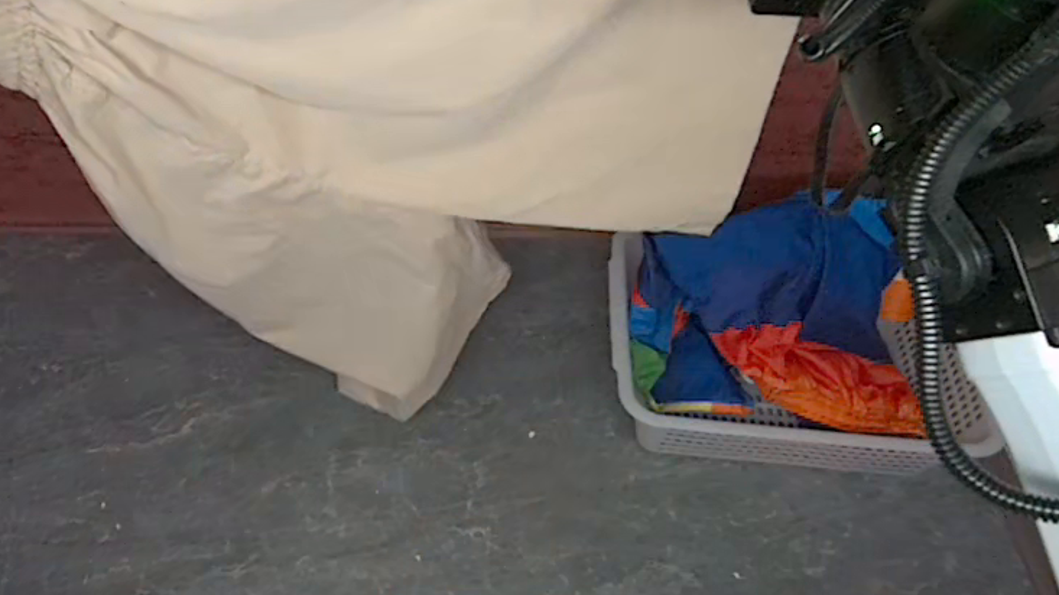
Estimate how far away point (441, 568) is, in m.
0.97
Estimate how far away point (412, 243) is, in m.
0.82
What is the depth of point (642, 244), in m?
1.02
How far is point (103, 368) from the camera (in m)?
1.11
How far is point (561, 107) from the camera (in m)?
0.70
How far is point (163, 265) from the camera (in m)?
0.80
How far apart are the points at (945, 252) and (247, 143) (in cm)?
45.0
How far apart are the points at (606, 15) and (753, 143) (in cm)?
14.3
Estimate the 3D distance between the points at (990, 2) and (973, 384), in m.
0.16
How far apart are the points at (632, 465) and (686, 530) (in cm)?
8.4
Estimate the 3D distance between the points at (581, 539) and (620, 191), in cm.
40.7
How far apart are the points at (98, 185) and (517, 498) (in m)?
0.52
